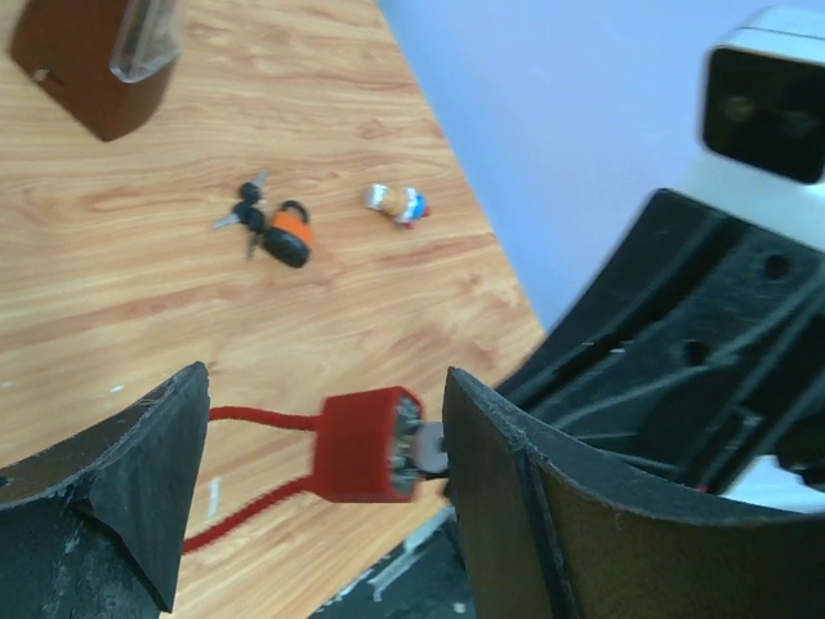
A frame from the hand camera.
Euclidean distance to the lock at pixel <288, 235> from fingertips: 15.1 in
